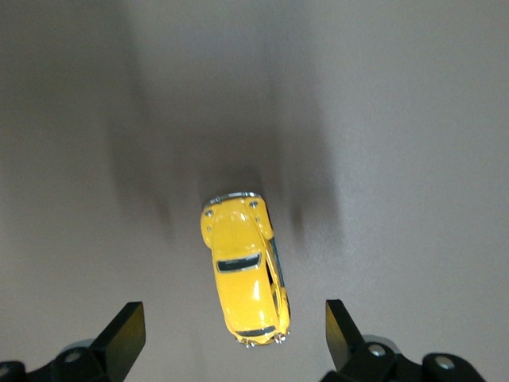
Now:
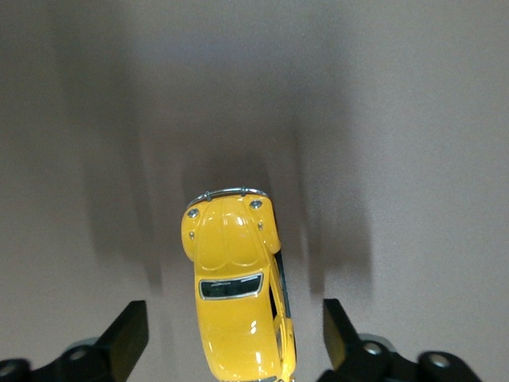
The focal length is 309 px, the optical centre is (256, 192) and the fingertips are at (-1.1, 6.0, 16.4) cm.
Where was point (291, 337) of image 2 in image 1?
[284, 299]
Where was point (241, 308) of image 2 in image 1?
[247, 278]
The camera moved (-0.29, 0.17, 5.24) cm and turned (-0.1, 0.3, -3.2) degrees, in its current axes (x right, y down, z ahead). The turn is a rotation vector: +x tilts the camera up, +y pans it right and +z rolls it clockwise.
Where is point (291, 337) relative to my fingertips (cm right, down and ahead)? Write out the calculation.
In image 1: (284, 299)
Lens distortion: small
With the camera's turn undone = (284, 299) rotated by (0.1, -0.3, 3.2) degrees = (276, 300)
Parallax in y = 300 - 337 = -37 px
Pixels from centre = 300 - 192 = 108 px
Depth = (focal length · move down - pixels from centre · move ahead) / parallax = (309 · 0.17 - 108 · 5.24) / (-37) = (52.53 - 565.92) / (-37) = -513.39 / (-37) = 13.9 cm
Right of the camera = (x - centre x) · depth / focal length = (291 - 256) · 13.9 / 309 = 1.6 cm
Down from the camera = (y - centre y) · depth / focal length = (337 - 192) · 13.9 / 309 = 6.5 cm
From the fingertips = (right, down, depth) - fingertips = (1.6, 6.5, 13.9) - (-1.1, 6.0, 16.4) = (2.7, 0.5, -2.5) cm
Is that point where the fingertips would close? maybe
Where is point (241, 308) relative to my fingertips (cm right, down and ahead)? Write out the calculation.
In image 1: (247, 278)
Lens distortion: small
With the camera's turn undone = (247, 278) rotated by (0.1, -0.3, 3.2) degrees = (241, 277)
Parallax in y = 277 - 308 = -31 px
Pixels from centre = 277 - 192 = 85 px
Depth = (focal length · move down - pixels from centre · move ahead) / parallax = (309 · 0.17 - 85 · 5.24) / (-31) = (52.53 - 445.4) / (-31) = -392.87 / (-31) = 12.7 cm
Right of the camera = (x - centre x) · depth / focal length = (241 - 256) · 12.7 / 309 = -0.6 cm
Down from the camera = (y - centre y) · depth / focal length = (308 - 192) · 12.7 / 309 = 4.8 cm
From the fingertips = (right, down, depth) - fingertips = (-0.6, 4.8, 12.7) - (-1.1, 6.0, 16.4) = (0.5, -1.2, -3.7) cm
Is that point where the fingertips would close? maybe
